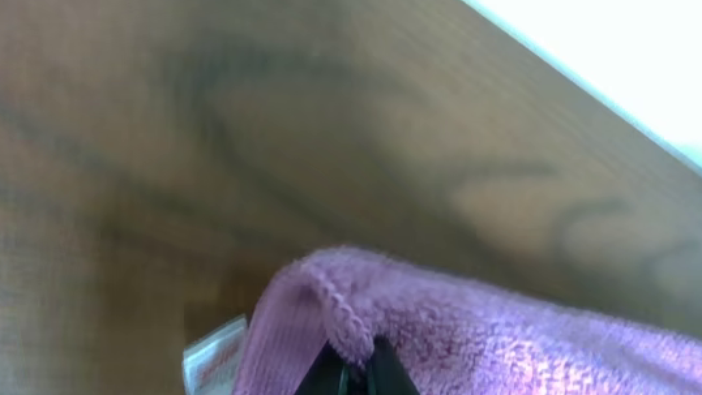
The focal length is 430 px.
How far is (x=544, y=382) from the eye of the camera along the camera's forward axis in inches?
5.02

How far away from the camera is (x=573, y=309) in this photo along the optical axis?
0.241m

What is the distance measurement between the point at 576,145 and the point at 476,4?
0.106 metres

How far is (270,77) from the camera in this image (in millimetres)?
155

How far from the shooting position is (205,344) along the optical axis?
133 millimetres

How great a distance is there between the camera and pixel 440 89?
0.659ft

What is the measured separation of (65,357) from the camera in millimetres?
114

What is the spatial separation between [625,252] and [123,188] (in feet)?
0.976

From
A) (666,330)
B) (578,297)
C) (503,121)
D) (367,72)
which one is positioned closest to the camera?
(367,72)

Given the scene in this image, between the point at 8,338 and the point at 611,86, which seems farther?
the point at 611,86

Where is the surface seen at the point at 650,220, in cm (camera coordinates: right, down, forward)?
(21.8, 1.7, 30.4)

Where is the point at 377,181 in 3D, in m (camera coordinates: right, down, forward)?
(0.011, -0.006, 0.176)

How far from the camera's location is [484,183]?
0.211 m

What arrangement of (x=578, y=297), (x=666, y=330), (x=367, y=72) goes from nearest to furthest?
(x=367, y=72)
(x=578, y=297)
(x=666, y=330)

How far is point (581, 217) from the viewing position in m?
0.255

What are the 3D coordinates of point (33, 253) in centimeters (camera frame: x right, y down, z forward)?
(-8.5, 1.5, 11.3)

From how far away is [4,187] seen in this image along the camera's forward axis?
0.364 feet

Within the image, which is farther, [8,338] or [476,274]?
[476,274]

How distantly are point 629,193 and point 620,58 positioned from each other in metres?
0.092

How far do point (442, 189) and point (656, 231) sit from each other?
0.217m

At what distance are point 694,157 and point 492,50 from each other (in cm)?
26.9

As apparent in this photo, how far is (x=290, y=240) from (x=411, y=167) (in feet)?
0.216
